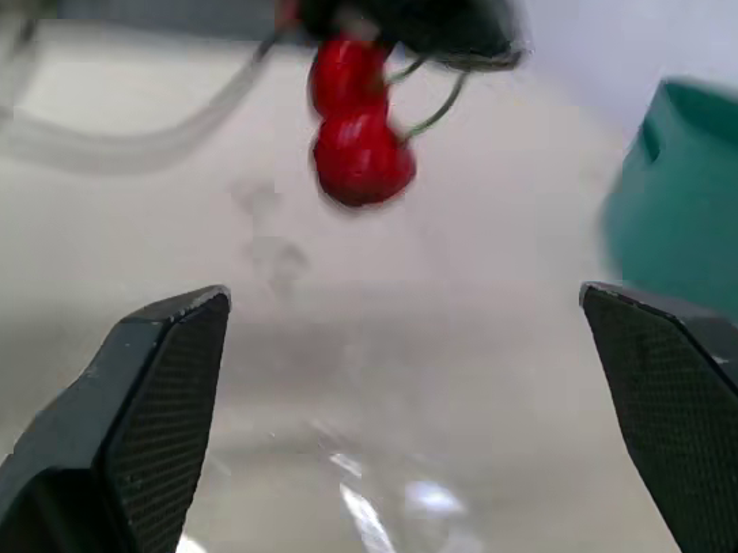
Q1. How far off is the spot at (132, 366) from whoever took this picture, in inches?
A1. ~2.6 inches.

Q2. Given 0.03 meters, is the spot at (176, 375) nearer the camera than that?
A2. No.

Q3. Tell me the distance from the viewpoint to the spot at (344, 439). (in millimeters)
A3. ~310 millimeters.

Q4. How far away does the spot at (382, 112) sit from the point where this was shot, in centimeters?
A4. ~16.6 centimeters.

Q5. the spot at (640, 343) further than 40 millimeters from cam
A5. Yes.

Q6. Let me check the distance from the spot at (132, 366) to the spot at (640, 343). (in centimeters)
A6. ~7.5 centimeters.

